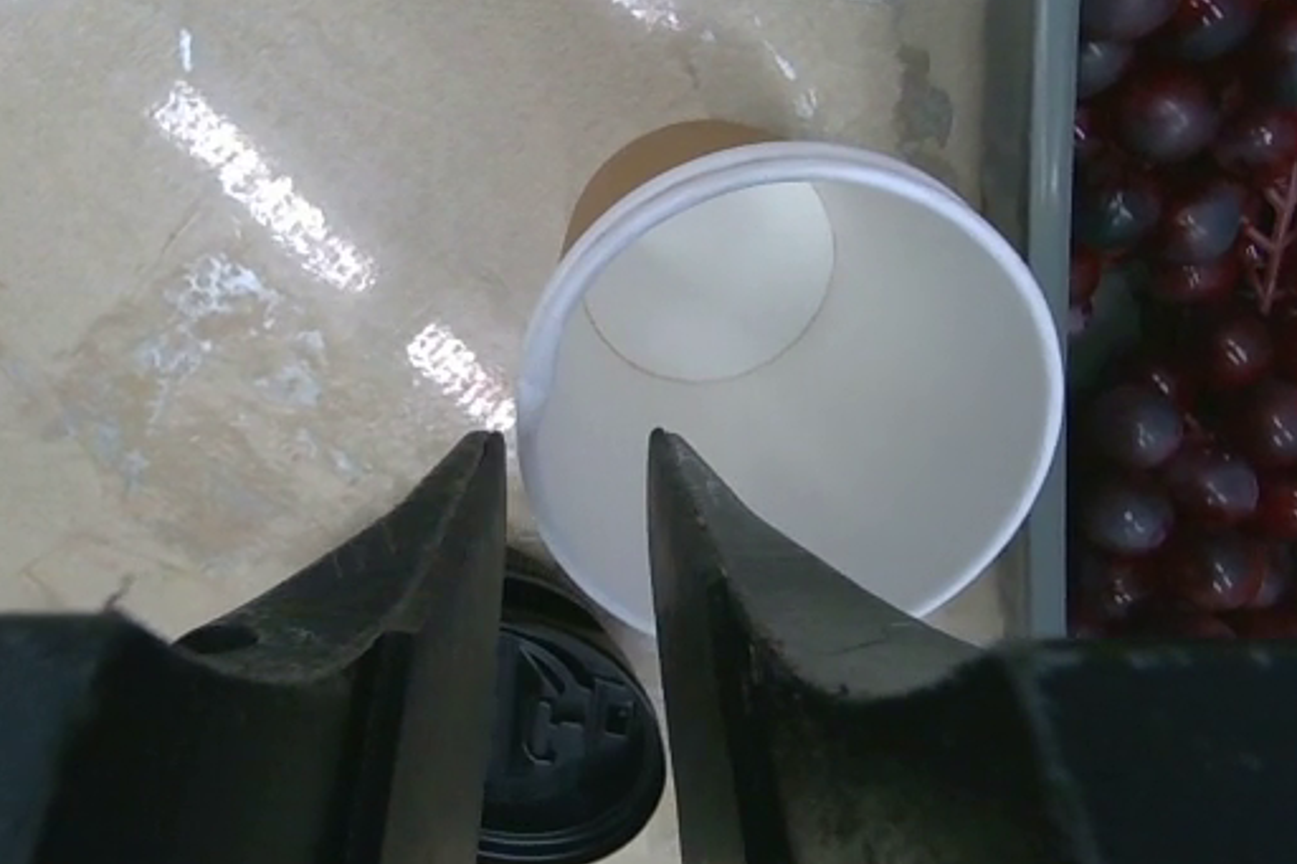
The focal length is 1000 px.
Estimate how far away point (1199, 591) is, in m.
0.223
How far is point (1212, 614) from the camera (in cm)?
22.8
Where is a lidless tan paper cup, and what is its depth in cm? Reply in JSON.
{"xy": [786, 302], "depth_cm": 24.4}
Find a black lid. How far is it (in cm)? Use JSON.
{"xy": [578, 758], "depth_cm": 28.6}
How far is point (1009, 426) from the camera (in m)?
0.168
